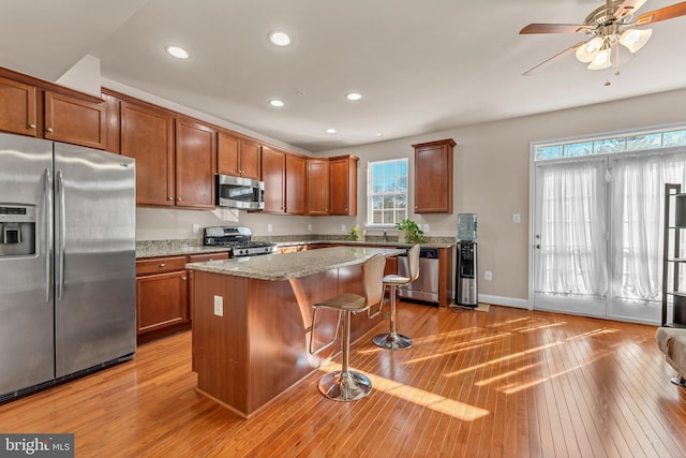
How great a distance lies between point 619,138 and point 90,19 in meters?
5.36

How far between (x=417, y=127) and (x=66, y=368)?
15.7 ft

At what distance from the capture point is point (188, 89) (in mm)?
3291

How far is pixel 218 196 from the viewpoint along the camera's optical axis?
3854mm

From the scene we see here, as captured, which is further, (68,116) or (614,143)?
(614,143)

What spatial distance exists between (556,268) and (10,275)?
553 cm

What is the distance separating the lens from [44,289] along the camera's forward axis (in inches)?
82.5

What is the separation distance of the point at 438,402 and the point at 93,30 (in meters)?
3.32

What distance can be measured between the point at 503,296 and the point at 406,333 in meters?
2.01

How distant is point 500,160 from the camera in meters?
4.38

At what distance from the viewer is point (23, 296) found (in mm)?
2012

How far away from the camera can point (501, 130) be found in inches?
172

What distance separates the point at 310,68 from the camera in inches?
113

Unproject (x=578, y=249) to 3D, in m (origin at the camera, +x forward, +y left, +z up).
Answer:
(3.90, -3.10, -0.27)

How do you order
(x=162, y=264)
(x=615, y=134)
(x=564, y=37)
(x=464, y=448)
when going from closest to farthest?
(x=464, y=448) < (x=564, y=37) < (x=162, y=264) < (x=615, y=134)

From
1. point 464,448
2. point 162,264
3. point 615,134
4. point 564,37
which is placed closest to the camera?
point 464,448

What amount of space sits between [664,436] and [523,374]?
0.77 m

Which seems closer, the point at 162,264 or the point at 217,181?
the point at 162,264

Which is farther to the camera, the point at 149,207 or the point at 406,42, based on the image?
the point at 149,207

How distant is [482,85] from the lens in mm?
3205

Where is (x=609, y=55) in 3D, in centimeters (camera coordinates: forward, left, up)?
(210, -189, 123)

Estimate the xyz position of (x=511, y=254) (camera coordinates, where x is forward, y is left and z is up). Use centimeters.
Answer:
(432, -246, -38)

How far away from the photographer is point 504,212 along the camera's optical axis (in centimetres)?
436
